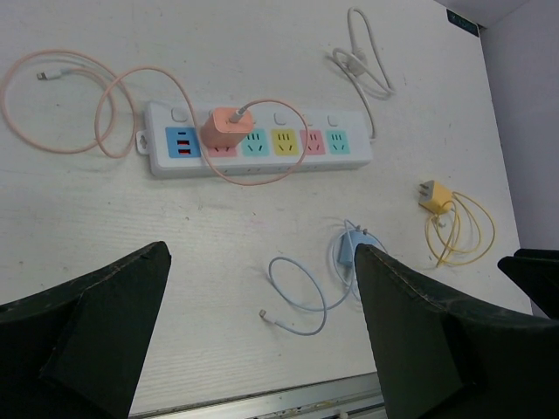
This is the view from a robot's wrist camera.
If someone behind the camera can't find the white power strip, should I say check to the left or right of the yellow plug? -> left
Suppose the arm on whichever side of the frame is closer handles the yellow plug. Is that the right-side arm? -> yes
